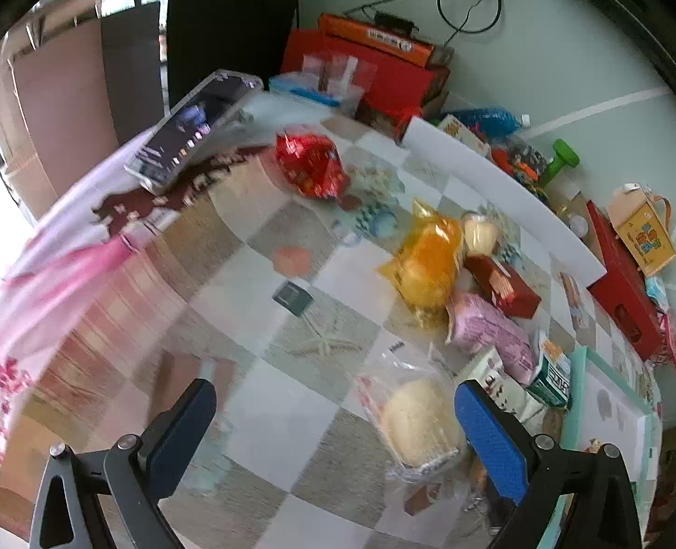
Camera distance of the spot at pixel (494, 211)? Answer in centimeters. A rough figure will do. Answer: 34 cm or so.
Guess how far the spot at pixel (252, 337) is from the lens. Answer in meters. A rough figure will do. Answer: Depth: 0.18 m.
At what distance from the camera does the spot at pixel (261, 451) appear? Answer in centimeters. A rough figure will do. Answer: It's roughly 14 cm from the lens.
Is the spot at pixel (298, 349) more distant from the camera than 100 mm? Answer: Yes.
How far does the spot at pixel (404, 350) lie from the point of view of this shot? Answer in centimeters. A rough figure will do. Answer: 20 cm.
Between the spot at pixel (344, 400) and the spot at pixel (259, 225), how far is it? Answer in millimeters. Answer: That's roughly 150 mm.
